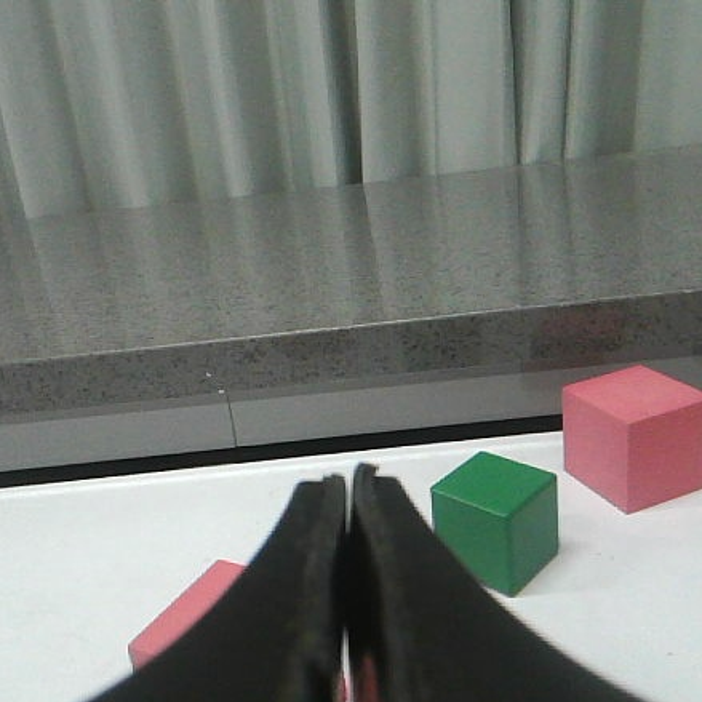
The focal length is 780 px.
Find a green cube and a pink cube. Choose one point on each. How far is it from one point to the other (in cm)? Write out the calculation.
Green cube: at (493, 504), depth ≈ 39.7 cm
Pink cube: at (635, 422), depth ≈ 43.8 cm
Gap across the image ≈ 9.4 cm
Depth gap = 43.8 − 39.7 = 4.1 cm
Distance = √(gap across the image² + depth gap²) = √(9.4² + 4.1²) = 10.3 cm
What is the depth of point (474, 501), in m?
0.401
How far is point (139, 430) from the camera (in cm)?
57.2
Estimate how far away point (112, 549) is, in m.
0.487
